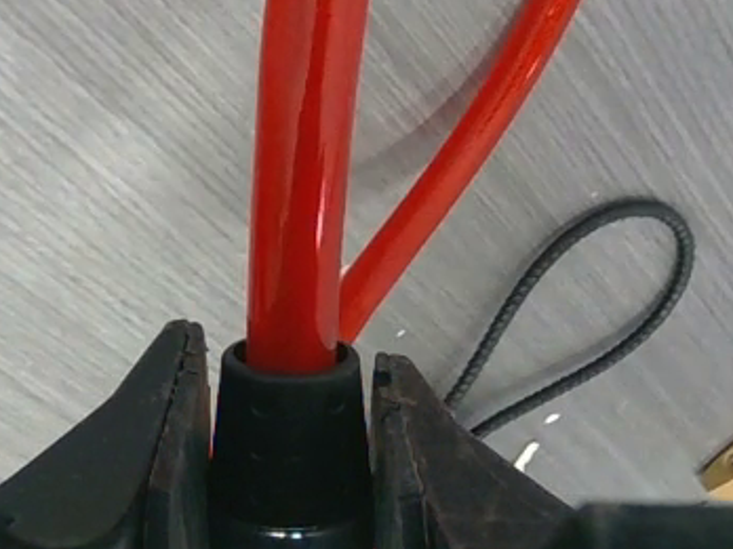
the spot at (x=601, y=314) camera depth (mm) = 331
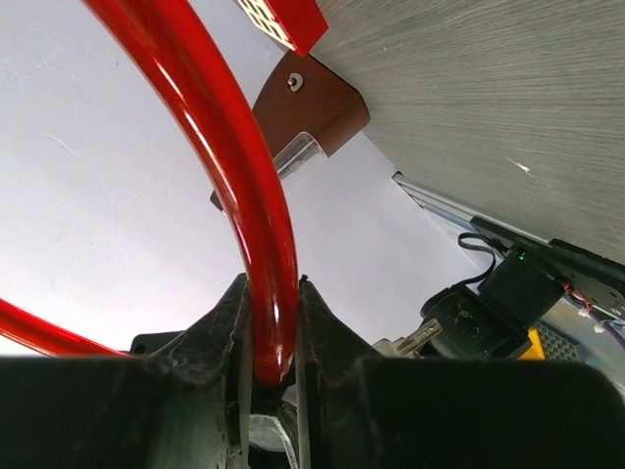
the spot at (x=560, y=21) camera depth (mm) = 165
